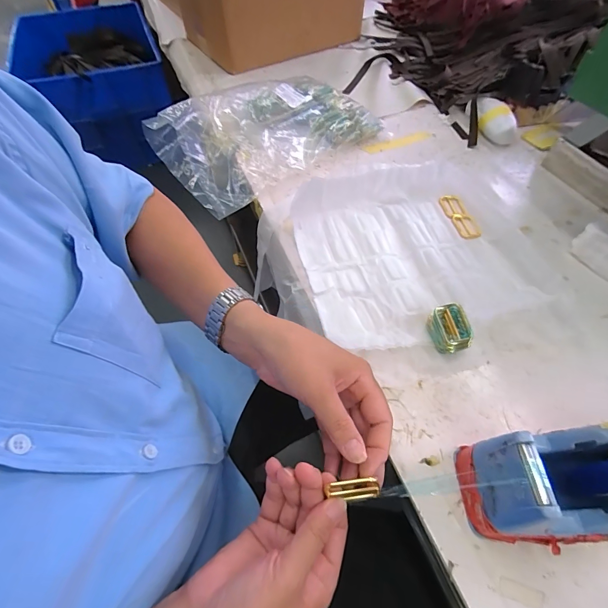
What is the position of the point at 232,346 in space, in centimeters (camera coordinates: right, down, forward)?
(-6.6, 4.0, 32.1)

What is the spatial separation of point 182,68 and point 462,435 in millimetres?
978

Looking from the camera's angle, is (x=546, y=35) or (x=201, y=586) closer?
(x=201, y=586)

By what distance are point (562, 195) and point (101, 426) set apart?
2.237ft

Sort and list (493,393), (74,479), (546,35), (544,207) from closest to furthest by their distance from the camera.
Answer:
(74,479) < (493,393) < (544,207) < (546,35)

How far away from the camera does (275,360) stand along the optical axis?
0.296 meters

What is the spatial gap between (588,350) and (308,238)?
0.358m

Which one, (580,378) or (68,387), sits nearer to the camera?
(68,387)

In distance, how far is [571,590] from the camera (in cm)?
25.7

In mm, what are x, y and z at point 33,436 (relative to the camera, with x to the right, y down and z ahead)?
(-148, 73, 191)

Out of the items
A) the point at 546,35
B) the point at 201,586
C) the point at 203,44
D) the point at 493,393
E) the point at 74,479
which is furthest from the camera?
the point at 203,44

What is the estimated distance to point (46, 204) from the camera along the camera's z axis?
231 millimetres

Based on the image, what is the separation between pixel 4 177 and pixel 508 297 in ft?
1.535

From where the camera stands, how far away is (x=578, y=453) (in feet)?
0.852

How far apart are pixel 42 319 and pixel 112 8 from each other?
258.0 centimetres

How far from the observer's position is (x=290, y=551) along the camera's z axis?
0.786 feet

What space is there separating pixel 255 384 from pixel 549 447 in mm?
331

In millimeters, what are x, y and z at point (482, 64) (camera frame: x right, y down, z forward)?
(374, -499, 715)

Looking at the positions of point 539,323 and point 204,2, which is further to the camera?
point 204,2

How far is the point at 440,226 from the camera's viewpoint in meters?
0.484

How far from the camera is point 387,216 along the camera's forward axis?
49.9 cm

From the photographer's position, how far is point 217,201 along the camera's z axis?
1.725ft

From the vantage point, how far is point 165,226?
0.375 m
